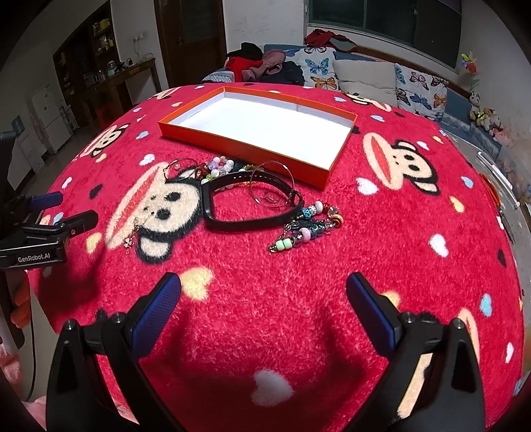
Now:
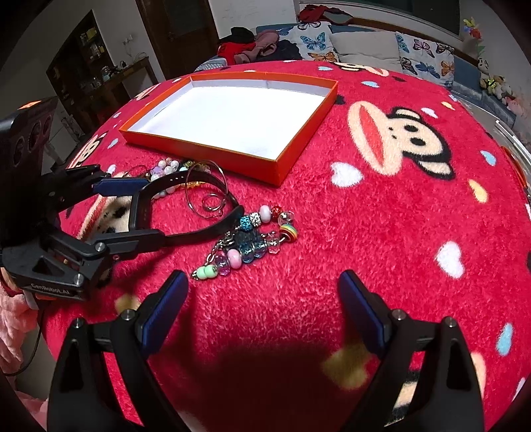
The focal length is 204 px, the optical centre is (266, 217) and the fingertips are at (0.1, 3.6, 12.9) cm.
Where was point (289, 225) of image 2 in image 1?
[338, 215]
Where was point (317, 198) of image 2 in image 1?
[350, 200]
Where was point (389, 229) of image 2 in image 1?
[398, 223]
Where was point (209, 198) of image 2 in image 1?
[268, 193]
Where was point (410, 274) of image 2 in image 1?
[415, 250]
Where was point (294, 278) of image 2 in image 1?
[345, 249]
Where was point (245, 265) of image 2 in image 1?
[310, 241]
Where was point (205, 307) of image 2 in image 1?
[283, 271]
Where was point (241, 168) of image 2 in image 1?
[296, 173]
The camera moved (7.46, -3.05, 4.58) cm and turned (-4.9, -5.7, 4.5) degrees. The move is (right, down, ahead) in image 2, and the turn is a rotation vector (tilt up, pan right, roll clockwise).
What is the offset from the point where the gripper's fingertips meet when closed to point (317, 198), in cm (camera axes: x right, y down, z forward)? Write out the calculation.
Match in image 1: (350, 200)
Lens distortion: too large to triangulate
Depth ~ 16.0 cm
Right of the camera = (x - centre x) * depth / focal length = (317 - 266) * 16.0 / 204 = 4.0 cm
Down from the camera = (y - centre y) * depth / focal length = (198 - 217) * 16.0 / 204 = -1.5 cm
Offset = (right, down, depth) - fingertips = (4.0, -1.5, 16.0) - (0.1, 3.6, 12.9) = (3.9, -5.1, 3.1) cm
Between the fingers? no
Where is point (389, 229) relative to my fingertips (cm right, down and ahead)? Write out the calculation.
Match in image 1: (398, 223)
Lens distortion: too large to triangulate
Depth ~ 13.3 cm
Right of the camera ~ 9.2 cm
Down from the camera ~ 1.0 cm
Offset = (right, down, depth) - fingertips = (9.2, 1.0, 13.3) - (0.1, 3.6, 12.9) = (9.1, -2.6, 0.4) cm
Between the fingers? no
